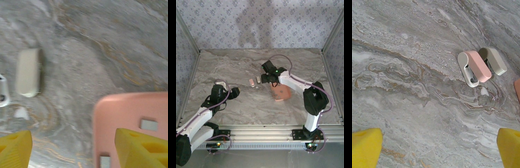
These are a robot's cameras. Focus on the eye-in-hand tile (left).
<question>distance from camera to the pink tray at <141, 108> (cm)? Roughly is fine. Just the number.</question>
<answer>18</answer>
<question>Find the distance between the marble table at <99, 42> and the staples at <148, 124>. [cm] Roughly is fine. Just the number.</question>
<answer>13</answer>
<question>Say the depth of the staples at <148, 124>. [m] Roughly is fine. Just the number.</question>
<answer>0.17</answer>
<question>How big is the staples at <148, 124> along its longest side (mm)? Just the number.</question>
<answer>21</answer>
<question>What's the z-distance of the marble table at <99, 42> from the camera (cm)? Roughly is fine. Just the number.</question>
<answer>19</answer>
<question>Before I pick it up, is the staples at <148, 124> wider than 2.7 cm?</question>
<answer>Nope</answer>
